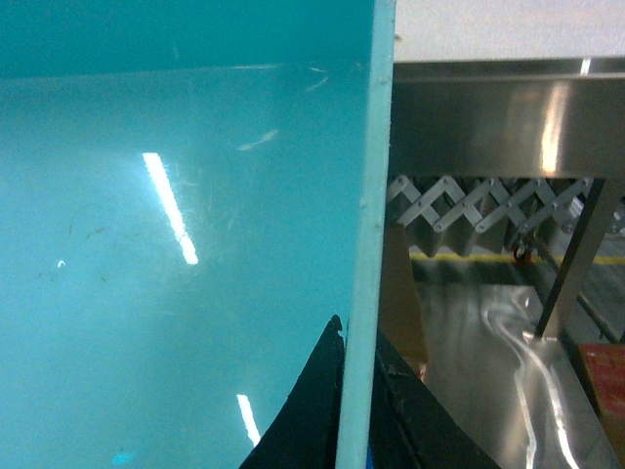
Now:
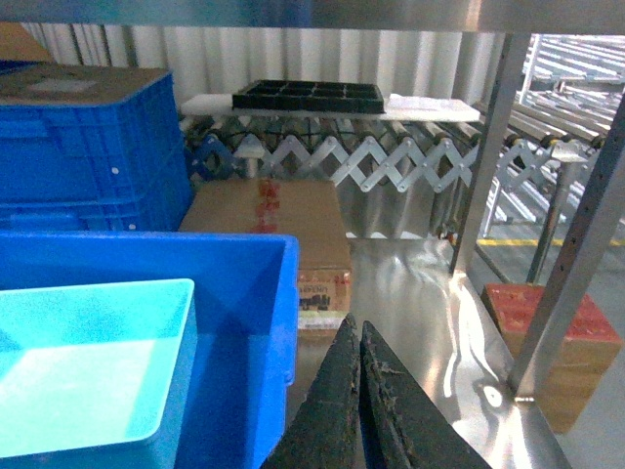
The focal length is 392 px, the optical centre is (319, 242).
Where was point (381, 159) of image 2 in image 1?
[458, 198]
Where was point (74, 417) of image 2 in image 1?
out of view
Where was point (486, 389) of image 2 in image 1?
out of view
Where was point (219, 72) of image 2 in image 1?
hidden
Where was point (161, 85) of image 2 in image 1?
hidden
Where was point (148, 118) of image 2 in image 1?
hidden
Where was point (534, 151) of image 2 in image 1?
out of view
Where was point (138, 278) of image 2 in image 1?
hidden
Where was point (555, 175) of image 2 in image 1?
out of view
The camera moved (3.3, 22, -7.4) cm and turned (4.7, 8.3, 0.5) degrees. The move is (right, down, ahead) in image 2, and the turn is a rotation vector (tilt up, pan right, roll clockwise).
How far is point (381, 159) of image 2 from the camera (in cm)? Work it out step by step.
Match in image 1: (458, 198)
Lens distortion: small
Without the rotation = (458, 198) rotated by (-4.7, -8.3, -0.5) degrees = (396, 231)
Parallax in y = 231 - 159 = 72 px
Pixels from centre = 231 - 242 = -11 px
Depth = (focal length * move down - pixels from centre * move ahead) / parallax = (392 * 22 - (-11) * (-7.4)) / 72 = (8624 - 81.4) / 72 = 8542.6 / 72 = 118.6 cm
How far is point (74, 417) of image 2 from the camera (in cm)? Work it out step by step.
Match in image 1: out of view, so can't triangulate
Depth by eye: about 48.2 cm
